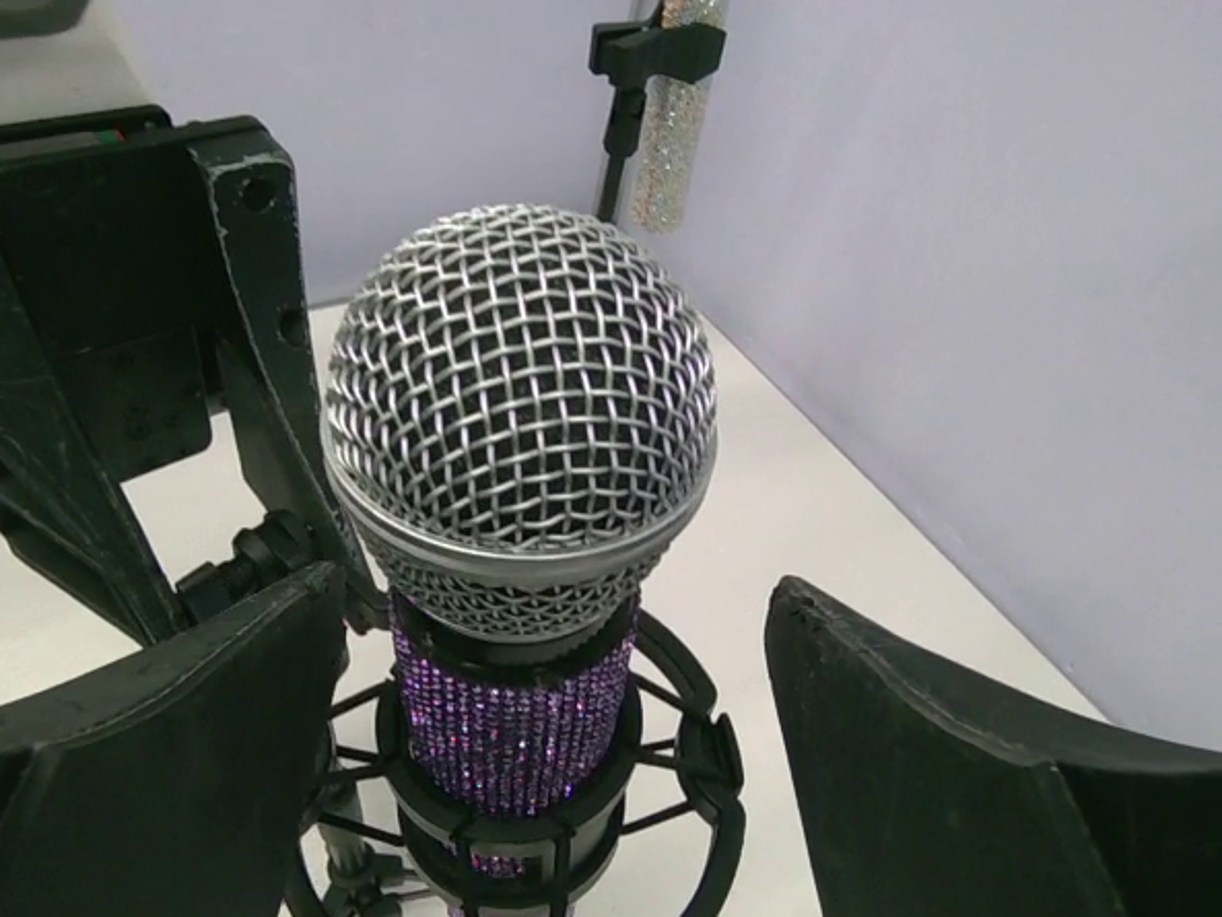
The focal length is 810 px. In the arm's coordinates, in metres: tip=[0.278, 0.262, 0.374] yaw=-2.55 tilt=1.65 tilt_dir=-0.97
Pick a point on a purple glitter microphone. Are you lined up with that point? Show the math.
Purple glitter microphone: at (524, 442)
Spot straight below the gripper: (550, 590)
Gap right in the image ≈ -0.011 m
Gap up in the image ≈ -0.022 m (as if seen from straight overhead; perspective puts the point's pixel above the landing spot)
Image right, in the arm's axes = (cos(yaw), sin(yaw)) = (cos(-2.55), sin(-2.55)) = (-0.830, -0.558)
Image up, in the arm's axes = (-sin(yaw), cos(yaw)) = (0.558, -0.830)
Move = gap right * image right + gap up * image up = -0.011 * (-0.830, -0.558) + (-0.022) * (0.558, -0.830) = (-0.003, 0.024) m
Goal = tip + move = (0.278, 0.262) + (-0.003, 0.024) = (0.275, 0.286) m
Length of the move = sqrt((-0.003)^2 + 0.024^2) = 0.024 m
Lined up (within 0.02 m)? 0.024 >= 0.02, so no
